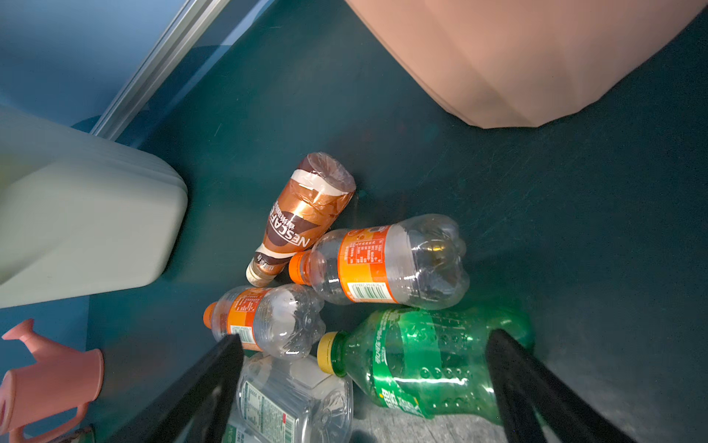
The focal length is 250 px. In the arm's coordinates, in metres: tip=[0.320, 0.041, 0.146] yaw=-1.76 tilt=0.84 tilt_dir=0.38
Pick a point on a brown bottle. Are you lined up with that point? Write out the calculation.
Brown bottle: pixel (315, 196)
Where the gripper would land, going straight down: (420, 309)
Offset right in the image ≈ -0.082 m
Offset up in the image ≈ 0.084 m
Image right, in the arm's axes = (cos(yaw), sin(yaw)) = (cos(-1.76), sin(-1.76)) = (-0.188, -0.982)
Image up, in the arm's axes = (-sin(yaw), cos(yaw)) = (0.982, -0.188)
Move = offset right * image right + offset up * image up = -0.082 * (-0.188, -0.982) + 0.084 * (0.982, -0.188) = (0.098, 0.065) m
Goal = tip + move = (0.320, 0.041) + (0.098, 0.065) = (0.418, 0.106) m
Length of the move = sqrt(0.098^2 + 0.065^2) = 0.118 m
Lined up (within 0.02 m)? 0.118 >= 0.02, so no
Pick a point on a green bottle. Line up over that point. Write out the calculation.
Green bottle: pixel (411, 356)
Where the gripper would land, going straight down: (420, 309)
Offset right in the image ≈ -0.005 m
Offset up in the image ≈ -0.024 m
Image right, in the arm's axes = (cos(yaw), sin(yaw)) = (cos(-1.76), sin(-1.76)) = (-0.188, -0.982)
Image up, in the arm's axes = (-sin(yaw), cos(yaw)) = (0.982, -0.188)
Move = offset right * image right + offset up * image up = -0.005 * (-0.188, -0.982) + (-0.024) * (0.982, -0.188) = (-0.023, 0.009) m
Goal = tip + move = (0.320, 0.041) + (-0.023, 0.009) = (0.297, 0.050) m
Length of the move = sqrt((-0.023)^2 + 0.009^2) = 0.025 m
Already lined up (within 0.02 m)? 0.025 >= 0.02, so no
